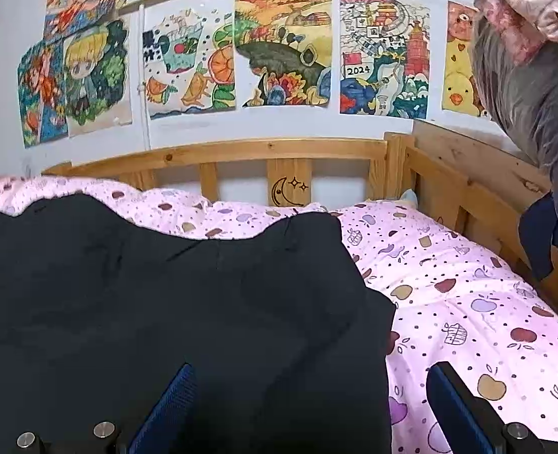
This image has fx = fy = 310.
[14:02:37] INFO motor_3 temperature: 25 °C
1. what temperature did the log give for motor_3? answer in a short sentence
the log gave 25 °C for motor_3.
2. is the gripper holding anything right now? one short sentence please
no, its jaws are open and it doesn't seem to be holding anything.
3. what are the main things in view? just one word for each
garment, bedcover, headboard, drawings
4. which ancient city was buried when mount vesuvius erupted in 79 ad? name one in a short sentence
pompeii was buried by that eruption.
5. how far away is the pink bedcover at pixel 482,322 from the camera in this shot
170mm
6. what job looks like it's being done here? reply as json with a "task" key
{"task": "folding or laying out a black garment on a bed"}
